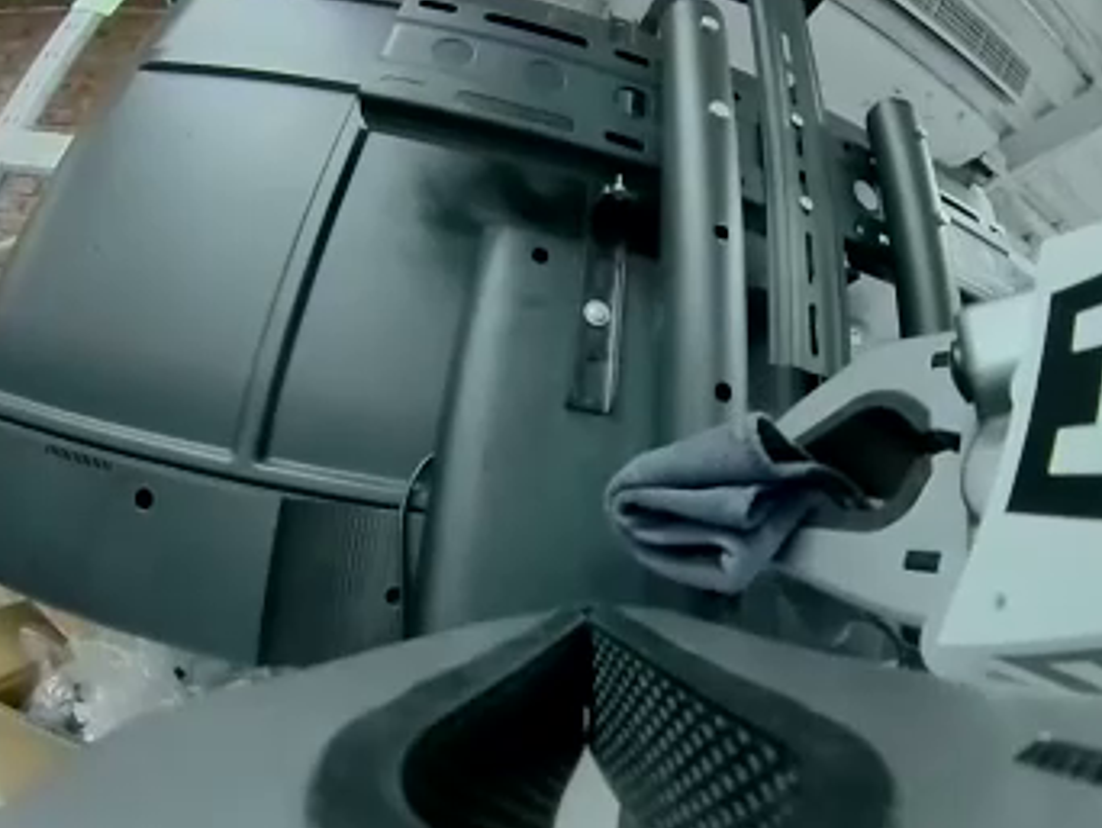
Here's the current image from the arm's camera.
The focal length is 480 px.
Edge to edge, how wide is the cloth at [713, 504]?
approximately 1.9 inches
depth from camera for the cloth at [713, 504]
approximately 5.9 inches
